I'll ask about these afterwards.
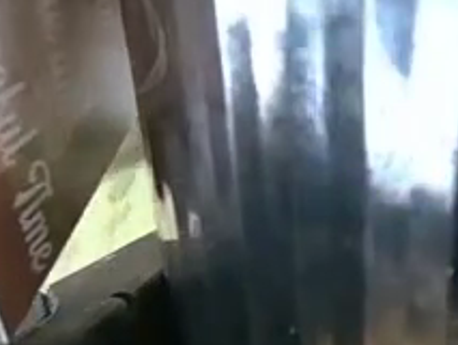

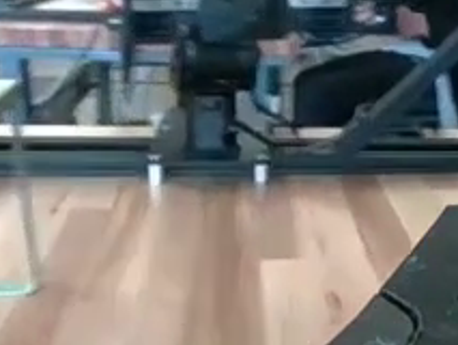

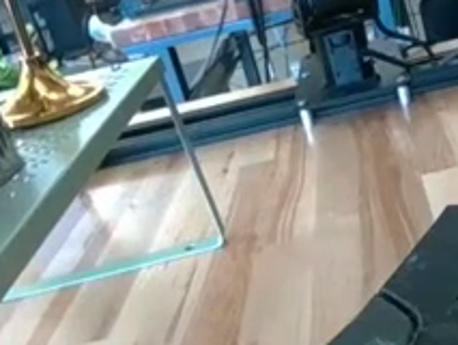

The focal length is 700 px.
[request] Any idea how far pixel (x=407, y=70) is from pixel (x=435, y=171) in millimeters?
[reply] 225 mm
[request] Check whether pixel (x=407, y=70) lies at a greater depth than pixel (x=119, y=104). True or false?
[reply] true
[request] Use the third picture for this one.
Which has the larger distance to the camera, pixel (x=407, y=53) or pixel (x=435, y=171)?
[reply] pixel (x=407, y=53)
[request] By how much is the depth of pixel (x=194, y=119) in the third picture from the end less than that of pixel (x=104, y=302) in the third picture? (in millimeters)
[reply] 410 mm
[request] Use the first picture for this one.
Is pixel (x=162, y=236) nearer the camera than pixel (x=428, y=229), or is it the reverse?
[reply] pixel (x=428, y=229)
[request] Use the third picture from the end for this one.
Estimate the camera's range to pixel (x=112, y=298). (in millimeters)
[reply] 80 mm
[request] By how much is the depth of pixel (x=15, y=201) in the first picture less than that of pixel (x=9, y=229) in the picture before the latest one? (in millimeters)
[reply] 515 mm
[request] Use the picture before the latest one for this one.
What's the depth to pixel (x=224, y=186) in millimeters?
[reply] 670 mm
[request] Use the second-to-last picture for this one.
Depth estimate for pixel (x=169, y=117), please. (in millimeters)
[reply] 799 mm
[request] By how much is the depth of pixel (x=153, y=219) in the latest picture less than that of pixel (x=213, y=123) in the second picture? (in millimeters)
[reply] 186 mm
